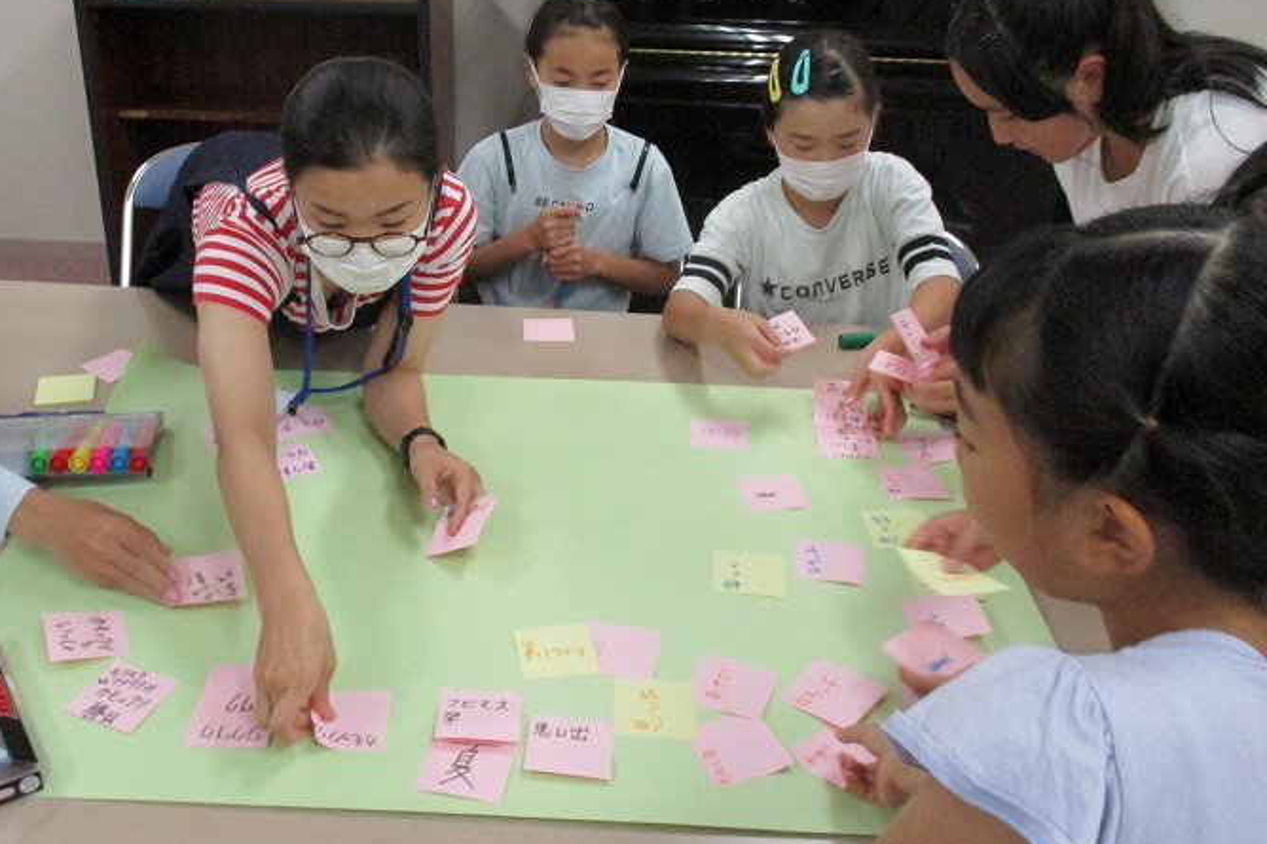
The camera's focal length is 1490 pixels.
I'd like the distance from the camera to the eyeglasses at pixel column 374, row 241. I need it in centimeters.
154.5 centimeters
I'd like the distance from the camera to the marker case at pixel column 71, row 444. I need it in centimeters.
160.9 centimeters
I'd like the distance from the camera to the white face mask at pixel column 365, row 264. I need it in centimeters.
156.9 centimeters
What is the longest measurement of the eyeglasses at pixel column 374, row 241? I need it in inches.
5.5 inches
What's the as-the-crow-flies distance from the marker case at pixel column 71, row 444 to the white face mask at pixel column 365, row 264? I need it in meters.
0.377 meters
